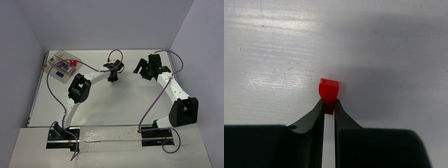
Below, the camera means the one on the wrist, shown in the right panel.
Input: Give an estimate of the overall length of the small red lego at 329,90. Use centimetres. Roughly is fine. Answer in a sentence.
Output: Physically, the small red lego at 329,90 is about 3 cm in length.
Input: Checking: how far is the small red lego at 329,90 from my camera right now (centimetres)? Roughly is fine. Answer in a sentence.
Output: Looking through the camera, the small red lego at 329,90 is about 13 cm away.
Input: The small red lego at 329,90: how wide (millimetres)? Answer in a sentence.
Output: The breadth of the small red lego at 329,90 is about 17 mm.
